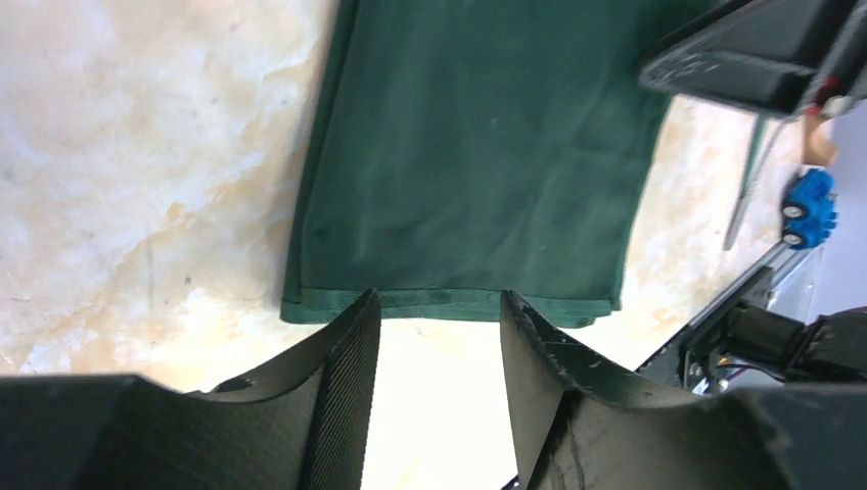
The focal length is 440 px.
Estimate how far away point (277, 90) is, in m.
0.160
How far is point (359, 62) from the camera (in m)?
0.174
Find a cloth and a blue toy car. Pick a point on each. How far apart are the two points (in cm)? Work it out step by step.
Cloth: at (489, 117), depth ≈ 22.1 cm
Blue toy car: at (808, 204), depth ≈ 49.6 cm
Gap across the image ≈ 39.4 cm
Depth gap = 49.6 − 22.1 = 27.5 cm
Total distance = √(gap across the image² + depth gap²) = √(39.4² + 27.5²) = 48.0 cm
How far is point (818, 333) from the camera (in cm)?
42.4
